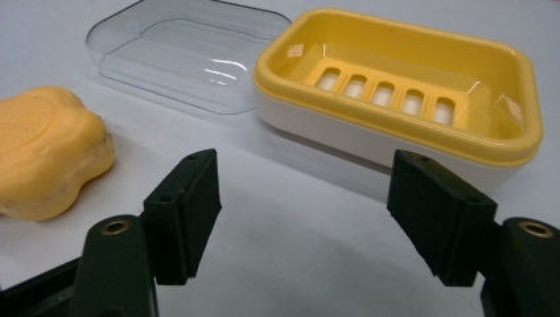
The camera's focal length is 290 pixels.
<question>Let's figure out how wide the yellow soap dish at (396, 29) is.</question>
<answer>12.6 cm</answer>
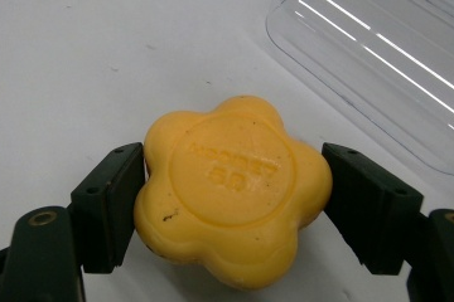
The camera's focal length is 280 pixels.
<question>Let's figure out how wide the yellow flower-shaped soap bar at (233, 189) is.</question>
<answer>5.0 cm</answer>
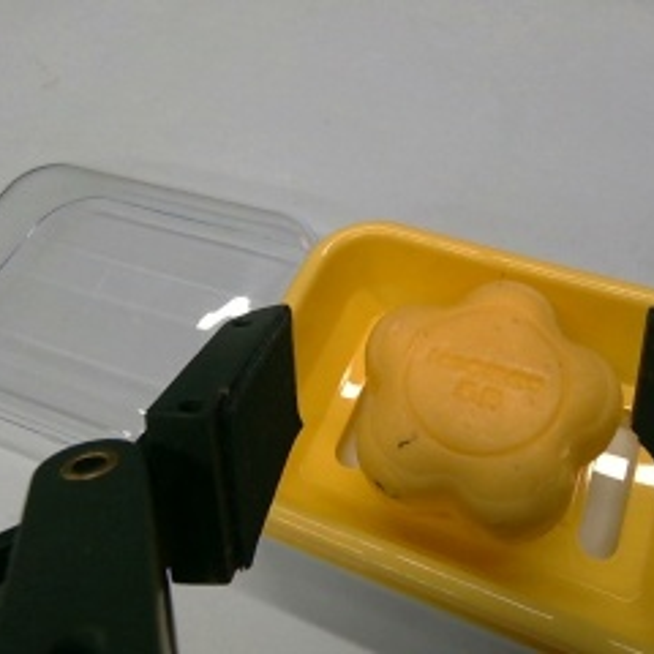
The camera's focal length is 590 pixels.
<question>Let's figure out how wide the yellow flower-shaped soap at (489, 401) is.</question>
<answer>6.0 cm</answer>
